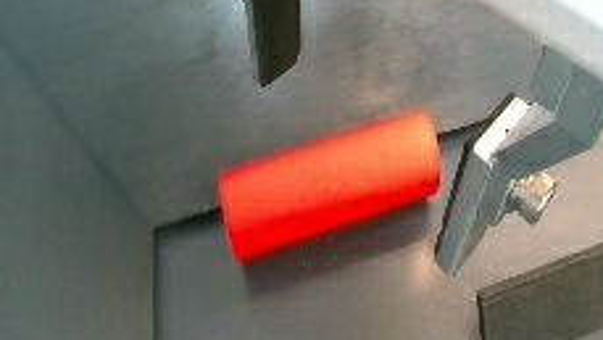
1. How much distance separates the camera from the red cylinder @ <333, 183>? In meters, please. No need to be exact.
approx. 0.28 meters
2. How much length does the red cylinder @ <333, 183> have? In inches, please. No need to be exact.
approx. 6 inches
